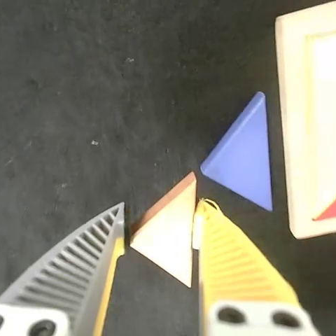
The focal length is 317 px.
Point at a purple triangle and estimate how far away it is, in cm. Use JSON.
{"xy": [244, 160], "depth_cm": 16.0}
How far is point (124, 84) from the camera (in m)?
0.147
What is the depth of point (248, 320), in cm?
7.2
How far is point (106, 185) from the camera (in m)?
0.170
